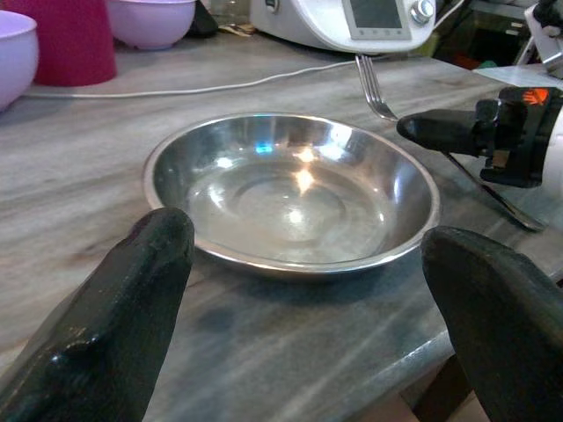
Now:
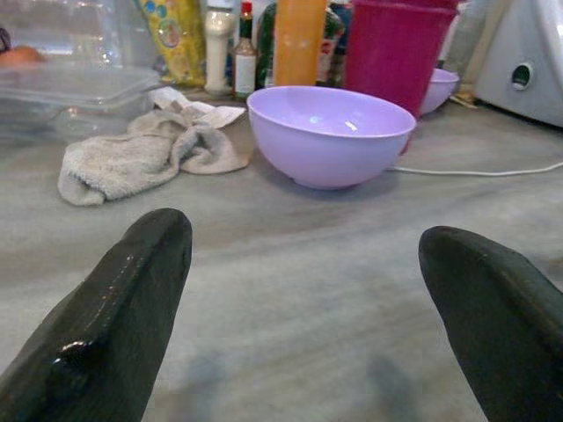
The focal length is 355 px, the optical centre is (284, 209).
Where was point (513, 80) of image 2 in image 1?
[266, 3]
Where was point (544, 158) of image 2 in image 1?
[268, 74]
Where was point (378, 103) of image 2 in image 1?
[23, 21]
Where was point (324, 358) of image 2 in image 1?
out of view
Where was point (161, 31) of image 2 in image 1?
out of view
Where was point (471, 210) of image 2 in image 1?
[124, 126]
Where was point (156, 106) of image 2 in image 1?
out of view
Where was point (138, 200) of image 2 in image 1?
out of view
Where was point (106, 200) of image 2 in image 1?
out of view
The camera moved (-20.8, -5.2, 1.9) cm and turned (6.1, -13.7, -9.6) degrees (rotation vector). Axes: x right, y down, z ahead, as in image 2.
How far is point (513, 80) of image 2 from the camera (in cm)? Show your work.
In image 1: (266, 3)
Lens distortion: small
With the camera's turn undone = (266, 3) rotated by (-6.1, 13.7, 9.6) degrees = (381, 53)
Disparity in x = 381 - 513 = -132 px
Pixels from centre = 381 - 284 = 97 px
Depth = (focal length * move right - pixels from centre * move ahead) / disparity = (355 * (-20.8) - 97 * 1.9) / (-132) = (-7384 - 184.3) / (-132) = -7568.3 / (-132) = 57.3 cm
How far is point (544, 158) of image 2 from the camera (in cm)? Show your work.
In image 1: (268, 74)
Lens distortion: small
With the camera's turn undone = (268, 74) rotated by (-6.1, 13.7, 9.6) degrees = (372, 119)
Disparity in x = 372 - 544 = -172 px
Pixels from centre = 372 - 284 = 88 px
Depth = (focal length * move right - pixels from centre * move ahead) / disparity = (355 * (-20.8) - 88 * 1.9) / (-172) = (-7384 - 167.2) / (-172) = -7551.2 / (-172) = 43.9 cm
